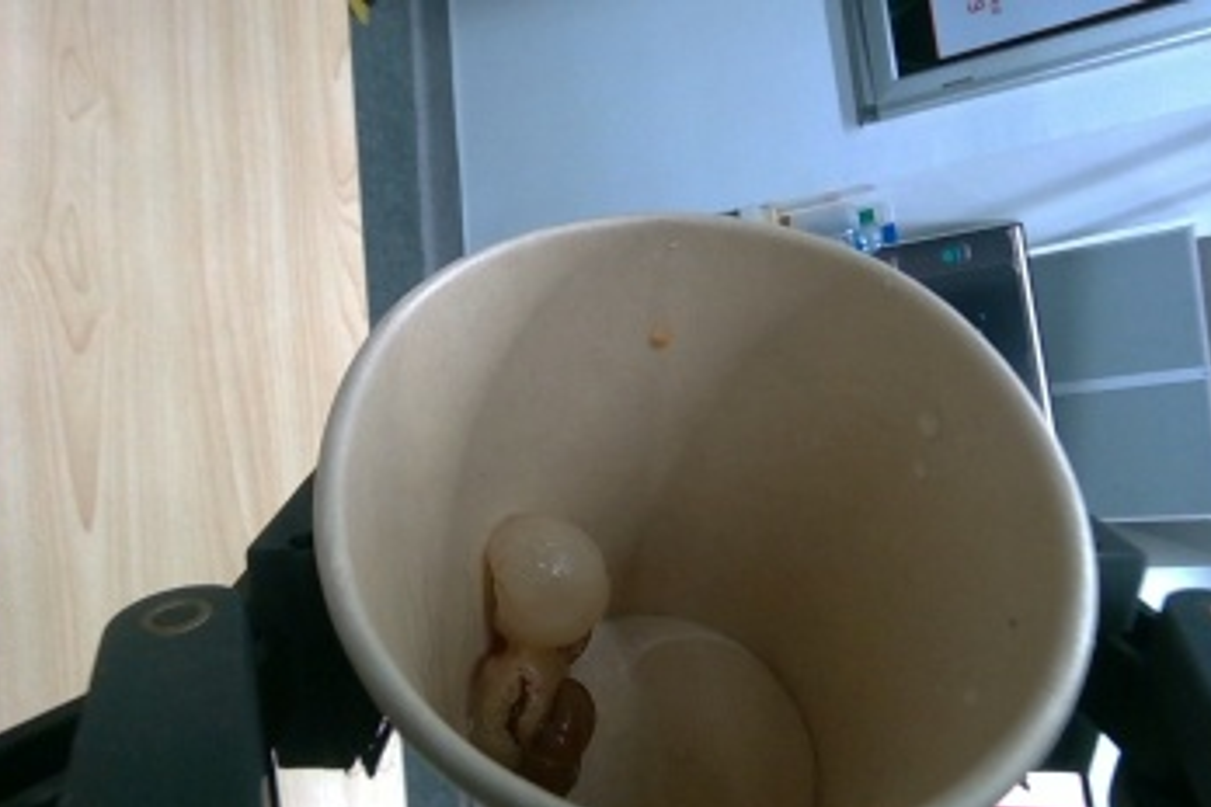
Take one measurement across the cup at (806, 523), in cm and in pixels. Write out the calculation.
Actual span ≈ 7.0 cm
Opposite edges: (318, 523), (1087, 523)
Span in the image = 1087 - 318 = 769 px
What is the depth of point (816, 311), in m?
0.097
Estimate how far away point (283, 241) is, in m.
0.422
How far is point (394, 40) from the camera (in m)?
1.636
